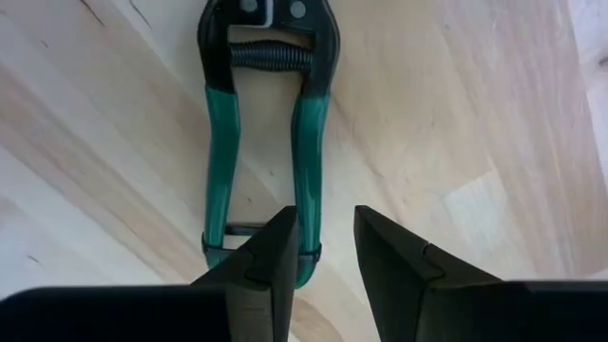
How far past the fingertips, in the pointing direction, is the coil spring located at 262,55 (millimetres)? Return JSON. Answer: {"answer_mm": 17}
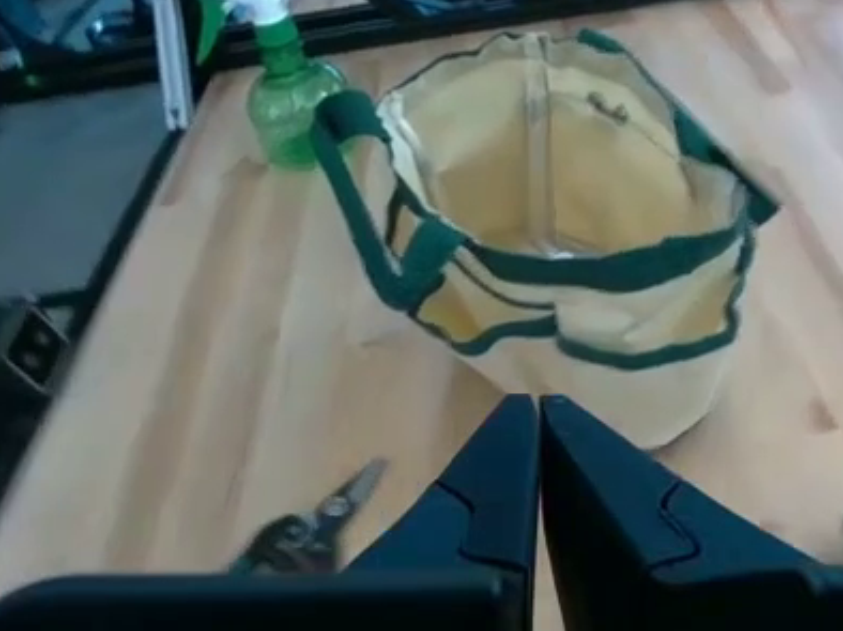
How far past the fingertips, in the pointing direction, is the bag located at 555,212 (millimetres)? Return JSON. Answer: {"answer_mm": 342}
